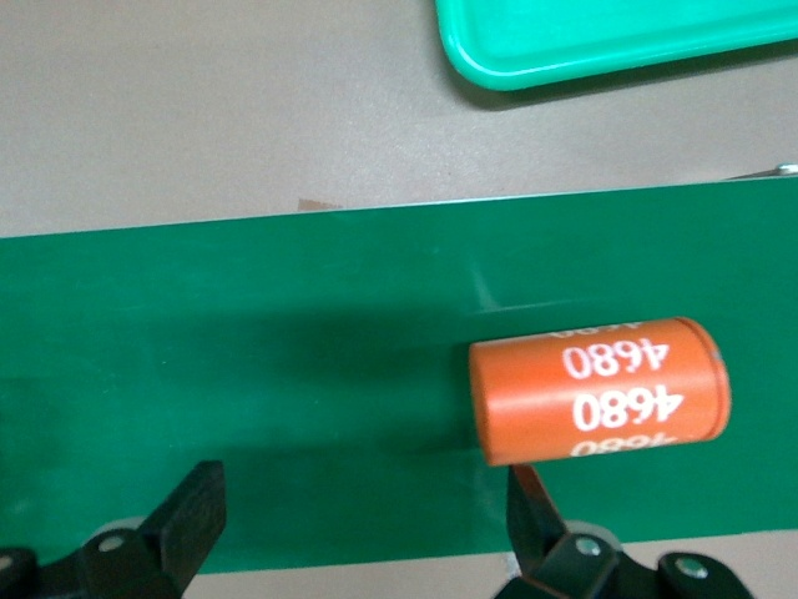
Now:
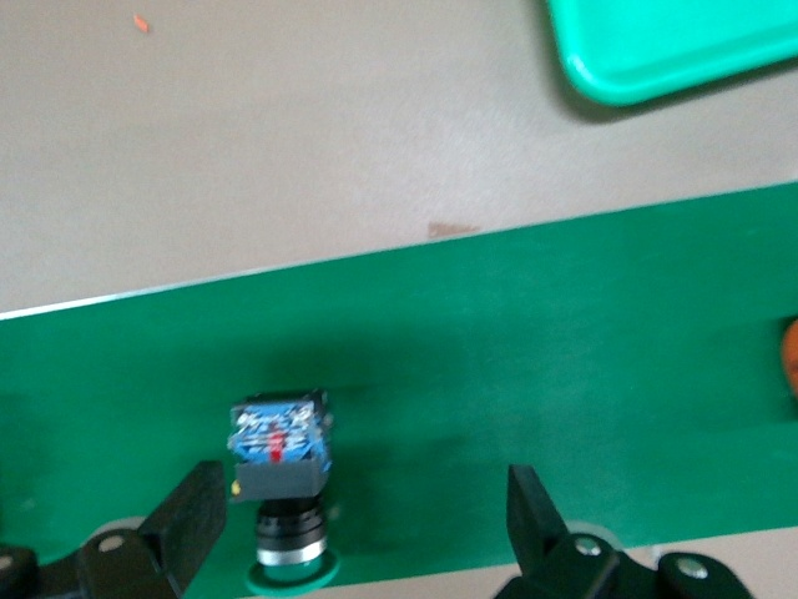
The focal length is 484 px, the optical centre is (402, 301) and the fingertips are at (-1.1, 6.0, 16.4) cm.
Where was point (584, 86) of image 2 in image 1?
[466, 68]
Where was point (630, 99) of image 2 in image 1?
[517, 84]
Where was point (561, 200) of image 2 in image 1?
[442, 186]
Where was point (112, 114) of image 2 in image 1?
out of view
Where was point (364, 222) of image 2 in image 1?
[230, 192]
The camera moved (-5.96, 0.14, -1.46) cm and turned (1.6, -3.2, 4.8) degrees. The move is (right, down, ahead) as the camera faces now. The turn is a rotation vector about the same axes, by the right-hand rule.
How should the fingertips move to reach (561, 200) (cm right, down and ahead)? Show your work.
Match in image 1: (442, 186)
Lens distortion: small
With the camera's turn undone = (442, 186) rotated by (-1.6, 3.2, -4.8) degrees = (460, 196)
Parallax in x = 460 − 561 = -101 px
Pixels from centre = 460 − 402 = 58 px
Depth = (focal length × move right − pixels from centre × move ahead) ÷ parallax = (484 × (-5.96) − 58 × (-1.46)) ÷ (-101) = (-2884.64 − (-84.68)) ÷ (-101) = -2799.96 ÷ (-101) = 27.7 cm
Right of the camera = (x − centre x) × depth ÷ focal length = (561 − 402) × 27.7 ÷ 484 = 9.1 cm
Down from the camera = (y − centre y) × depth ÷ focal length = (200 − 301) × 27.7 ÷ 484 = -5.8 cm
From the fingertips = (right, down, depth) − fingertips = (9.1, -5.8, 27.7) − (-1.1, 6.0, 16.4) = (10.2, -11.8, 11.3) cm
Would the fingertips close on that exact spot? no
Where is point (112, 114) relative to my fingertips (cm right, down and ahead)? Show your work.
Match in image 1: out of view, so can't triangulate
Depth ≈ 27.7 cm
Right of the camera ≈ -16.8 cm
Down from the camera ≈ -10.9 cm
From the fingertips = (right, down, depth) − fingertips = (-16.8, -10.9, 27.7) − (-1.1, 6.0, 16.4) = (-15.7, -16.9, 11.3) cm
Would the fingertips close on that exact spot? no
